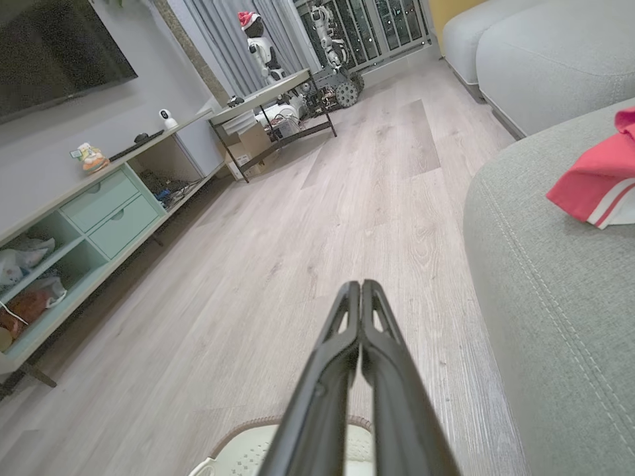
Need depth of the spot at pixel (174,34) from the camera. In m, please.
~2.638 metres

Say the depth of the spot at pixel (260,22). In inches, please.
~124.1 inches

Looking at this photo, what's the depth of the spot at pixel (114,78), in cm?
~221.2 centimetres

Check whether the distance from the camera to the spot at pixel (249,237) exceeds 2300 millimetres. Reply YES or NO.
NO

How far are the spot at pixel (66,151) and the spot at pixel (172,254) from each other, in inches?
~31.4 inches

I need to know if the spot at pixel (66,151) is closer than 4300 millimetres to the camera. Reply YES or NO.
YES

